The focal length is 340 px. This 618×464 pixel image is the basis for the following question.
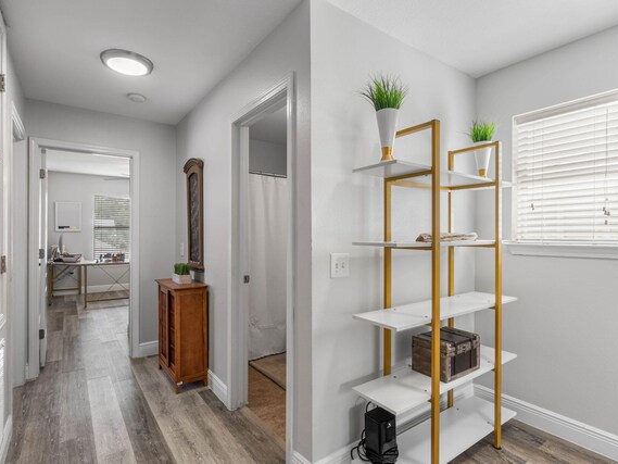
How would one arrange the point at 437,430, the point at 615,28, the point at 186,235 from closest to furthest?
1. the point at 437,430
2. the point at 615,28
3. the point at 186,235

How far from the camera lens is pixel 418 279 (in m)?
2.30

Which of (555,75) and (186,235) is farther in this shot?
(186,235)

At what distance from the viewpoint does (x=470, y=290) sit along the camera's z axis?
273cm

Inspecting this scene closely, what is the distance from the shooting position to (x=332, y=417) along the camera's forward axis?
71.5 inches

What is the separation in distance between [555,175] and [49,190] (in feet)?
26.7

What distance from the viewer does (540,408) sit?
2.36 metres

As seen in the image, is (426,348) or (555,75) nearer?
(426,348)

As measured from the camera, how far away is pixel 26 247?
295 centimetres

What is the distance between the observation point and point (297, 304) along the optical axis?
1.88m

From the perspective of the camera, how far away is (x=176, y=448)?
2.06 meters

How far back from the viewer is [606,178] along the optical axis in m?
2.12

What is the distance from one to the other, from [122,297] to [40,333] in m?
3.78

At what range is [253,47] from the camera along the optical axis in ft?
7.29

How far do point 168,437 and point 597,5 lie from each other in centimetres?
352

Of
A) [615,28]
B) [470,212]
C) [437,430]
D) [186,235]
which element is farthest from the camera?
[186,235]

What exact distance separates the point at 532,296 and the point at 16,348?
13.2 feet

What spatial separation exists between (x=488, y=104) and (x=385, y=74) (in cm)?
108

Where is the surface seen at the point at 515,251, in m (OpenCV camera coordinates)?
(1.47, 0.14, 2.49)

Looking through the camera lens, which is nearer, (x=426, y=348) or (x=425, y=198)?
(x=426, y=348)

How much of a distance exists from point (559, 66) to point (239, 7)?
81.1 inches

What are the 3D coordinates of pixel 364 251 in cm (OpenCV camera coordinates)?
(31, 11, 196)

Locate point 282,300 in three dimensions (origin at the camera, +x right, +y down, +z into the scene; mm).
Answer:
(-291, 757, 3790)
